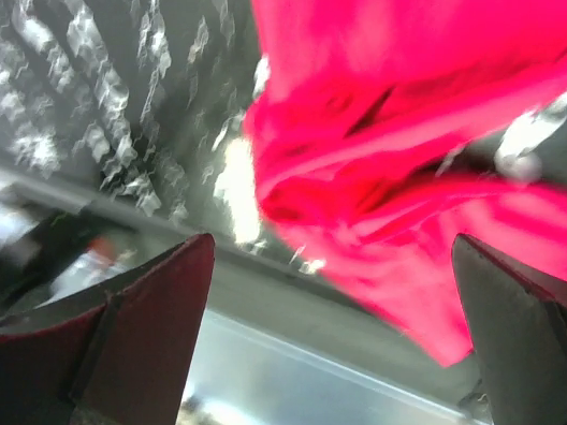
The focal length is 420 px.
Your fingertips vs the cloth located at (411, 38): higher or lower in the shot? lower
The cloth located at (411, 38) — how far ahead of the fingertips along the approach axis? 11.5 cm
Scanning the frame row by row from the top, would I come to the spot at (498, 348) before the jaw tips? no
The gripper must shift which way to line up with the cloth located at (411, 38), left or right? right
